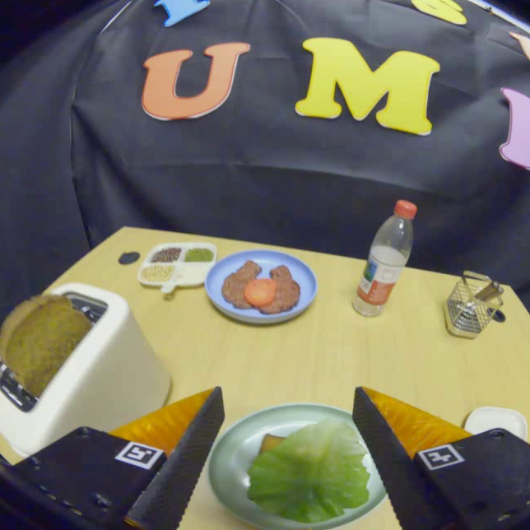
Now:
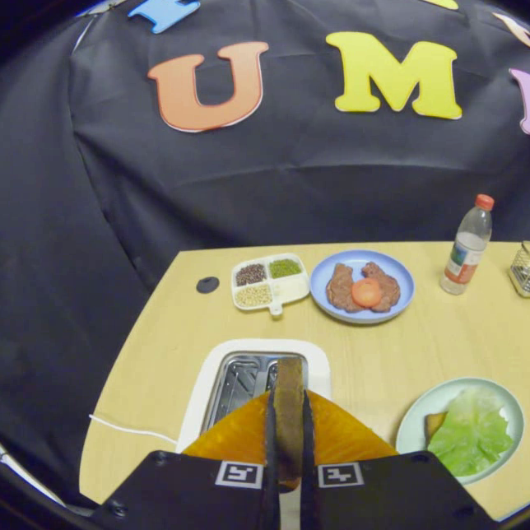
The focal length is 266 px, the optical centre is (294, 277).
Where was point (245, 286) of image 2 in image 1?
[155, 264]
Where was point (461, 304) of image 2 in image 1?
[367, 327]
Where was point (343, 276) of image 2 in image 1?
[247, 272]
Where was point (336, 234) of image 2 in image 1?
[272, 237]
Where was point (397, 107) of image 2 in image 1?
[358, 116]
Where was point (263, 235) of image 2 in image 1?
[202, 226]
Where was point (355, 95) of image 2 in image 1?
[317, 100]
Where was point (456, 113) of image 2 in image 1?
[424, 129]
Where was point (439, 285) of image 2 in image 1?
[351, 303]
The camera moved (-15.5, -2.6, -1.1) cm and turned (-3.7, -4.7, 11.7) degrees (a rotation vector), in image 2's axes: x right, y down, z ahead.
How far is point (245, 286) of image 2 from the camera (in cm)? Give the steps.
In image 1: (155, 264)
Lens distortion: too large to triangulate
Estimated depth ≈ 52.7 cm
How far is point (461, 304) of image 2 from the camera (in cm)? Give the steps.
In image 1: (367, 327)
Lens distortion: too large to triangulate
Estimated depth ≈ 46.5 cm
